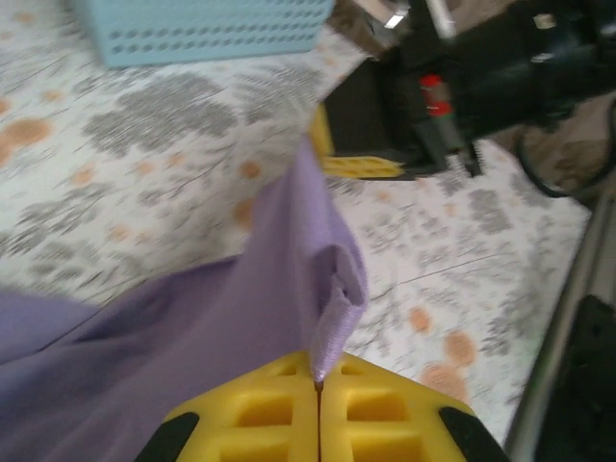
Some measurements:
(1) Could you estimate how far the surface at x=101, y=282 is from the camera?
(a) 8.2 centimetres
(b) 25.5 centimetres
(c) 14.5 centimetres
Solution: b
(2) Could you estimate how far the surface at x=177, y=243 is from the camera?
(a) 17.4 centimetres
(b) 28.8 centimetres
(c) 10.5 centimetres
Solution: b
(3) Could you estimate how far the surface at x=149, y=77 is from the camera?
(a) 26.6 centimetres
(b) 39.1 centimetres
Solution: b
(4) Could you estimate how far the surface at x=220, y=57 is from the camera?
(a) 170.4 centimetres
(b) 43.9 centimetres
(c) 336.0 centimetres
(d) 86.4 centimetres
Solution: b
